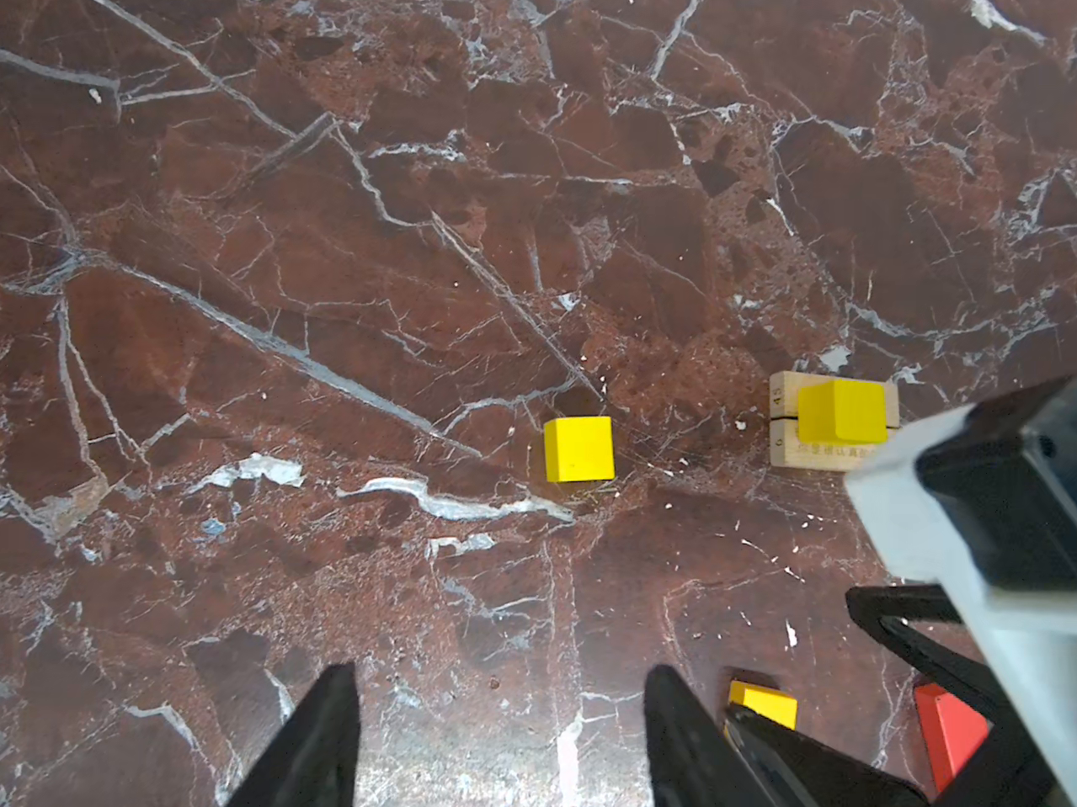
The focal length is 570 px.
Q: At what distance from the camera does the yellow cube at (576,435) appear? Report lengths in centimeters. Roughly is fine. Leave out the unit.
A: 29
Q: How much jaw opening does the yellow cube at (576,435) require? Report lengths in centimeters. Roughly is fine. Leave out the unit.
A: 3
